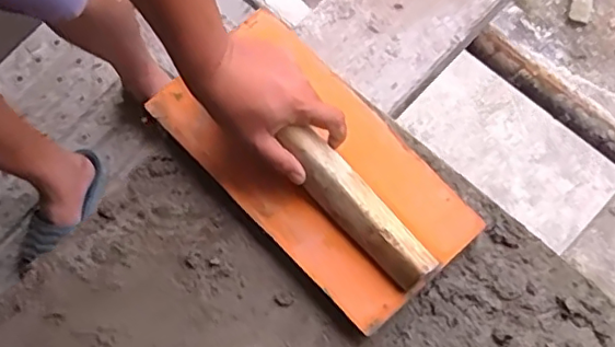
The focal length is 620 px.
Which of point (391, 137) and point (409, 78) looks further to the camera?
point (409, 78)

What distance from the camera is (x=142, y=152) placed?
3.864 ft

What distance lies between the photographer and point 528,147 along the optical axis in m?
2.389

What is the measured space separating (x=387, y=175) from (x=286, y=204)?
4.11 inches

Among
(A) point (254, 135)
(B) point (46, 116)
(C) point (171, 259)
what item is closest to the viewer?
(A) point (254, 135)

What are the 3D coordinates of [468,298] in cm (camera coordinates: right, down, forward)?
(15.7, 12.1, 59.6)

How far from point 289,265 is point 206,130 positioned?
15.9 centimetres

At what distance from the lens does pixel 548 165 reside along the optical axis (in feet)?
7.718

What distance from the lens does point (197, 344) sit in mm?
609

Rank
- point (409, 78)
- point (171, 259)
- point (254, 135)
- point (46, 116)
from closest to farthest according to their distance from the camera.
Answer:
point (254, 135) < point (171, 259) < point (409, 78) < point (46, 116)

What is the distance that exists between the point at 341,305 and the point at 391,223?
0.089 meters

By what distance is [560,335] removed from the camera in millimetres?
585

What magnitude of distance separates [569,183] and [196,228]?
201.9 centimetres

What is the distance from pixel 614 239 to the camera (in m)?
0.636

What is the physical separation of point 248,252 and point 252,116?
14.9cm

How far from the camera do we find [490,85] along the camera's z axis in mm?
2422

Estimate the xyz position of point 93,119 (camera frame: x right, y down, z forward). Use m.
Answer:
(-0.400, -0.099, 1.193)

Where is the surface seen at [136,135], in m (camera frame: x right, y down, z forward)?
(-0.317, -0.070, 1.179)

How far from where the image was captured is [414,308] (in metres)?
0.599

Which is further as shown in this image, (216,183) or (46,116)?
(46,116)

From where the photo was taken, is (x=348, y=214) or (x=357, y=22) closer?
(x=348, y=214)

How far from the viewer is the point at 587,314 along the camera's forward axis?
0.588 m

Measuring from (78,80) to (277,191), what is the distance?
735 millimetres
